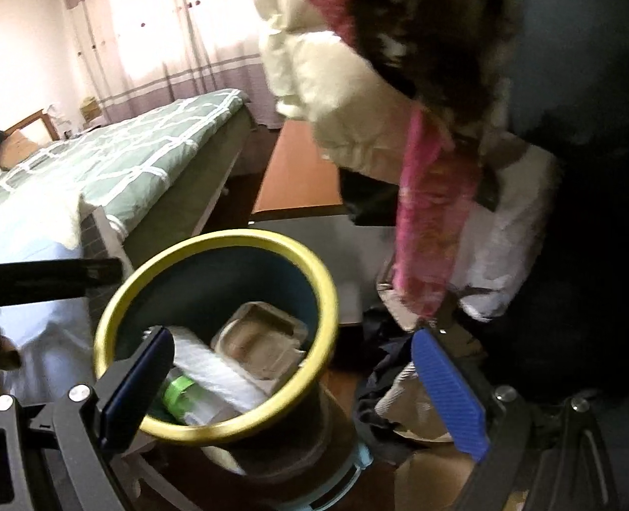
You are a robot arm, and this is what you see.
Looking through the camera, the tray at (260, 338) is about 294 millimeters away.
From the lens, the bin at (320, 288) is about 261 millimeters away.
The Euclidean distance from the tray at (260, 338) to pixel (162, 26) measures 3197 millimeters.
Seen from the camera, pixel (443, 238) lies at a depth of 178 millimeters.
